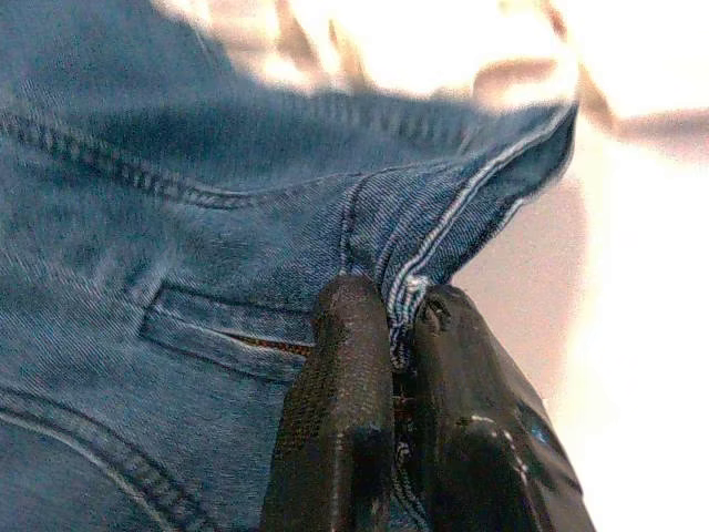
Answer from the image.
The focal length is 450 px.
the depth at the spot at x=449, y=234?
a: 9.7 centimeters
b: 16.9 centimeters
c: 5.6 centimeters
a: 9.7 centimeters
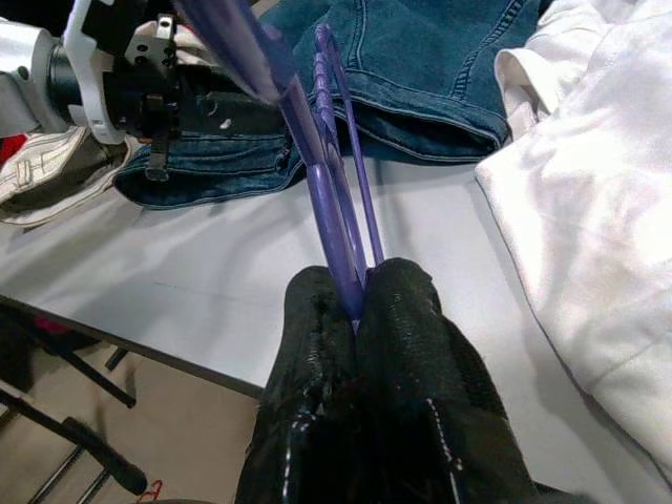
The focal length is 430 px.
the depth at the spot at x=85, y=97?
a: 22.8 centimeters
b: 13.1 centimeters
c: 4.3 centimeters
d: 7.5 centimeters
a: 22.8 centimeters
